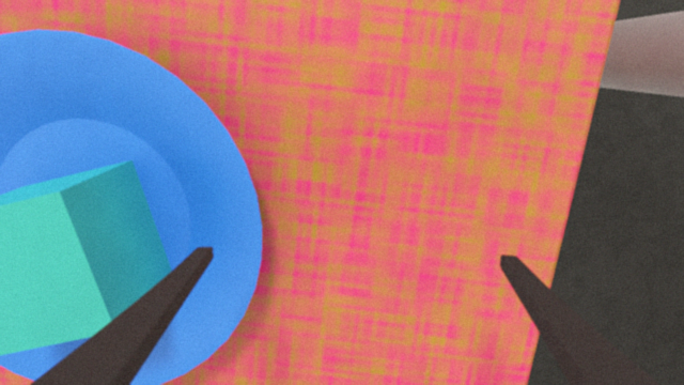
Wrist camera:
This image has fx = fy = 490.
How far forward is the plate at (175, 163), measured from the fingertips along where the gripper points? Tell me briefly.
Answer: 5.2 centimeters.
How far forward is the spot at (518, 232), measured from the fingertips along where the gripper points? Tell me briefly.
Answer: 5.6 centimeters.
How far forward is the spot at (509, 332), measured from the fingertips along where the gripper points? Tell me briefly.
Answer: 5.5 centimeters.
